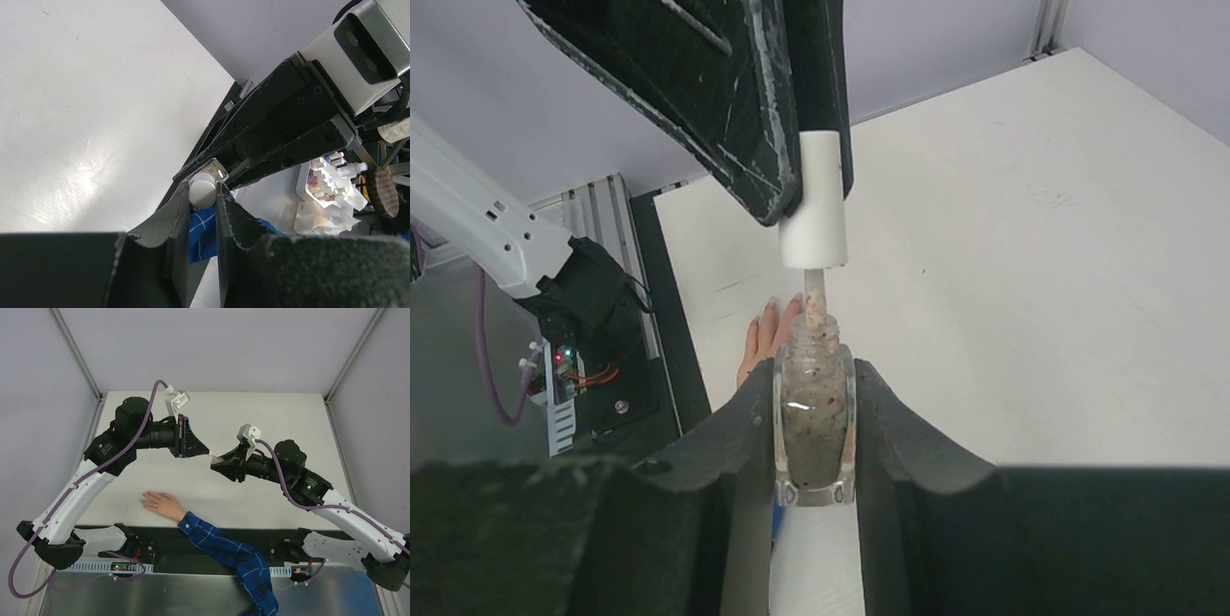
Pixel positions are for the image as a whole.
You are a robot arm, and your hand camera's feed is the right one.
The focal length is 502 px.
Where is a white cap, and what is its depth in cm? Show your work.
Location: (816, 206)
Opposite edges: (805, 131), (815, 268)
Size in pixels = sqrt((815 - 805)^2 + (268 - 131)^2) = 137 px
Physical size: about 3.0 cm
Depth = focal length * physical size / size in pixels = 502 * 3.0 / 137 = 11.0 cm
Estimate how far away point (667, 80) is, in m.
0.109
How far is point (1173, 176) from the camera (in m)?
0.607
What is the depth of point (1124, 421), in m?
0.451
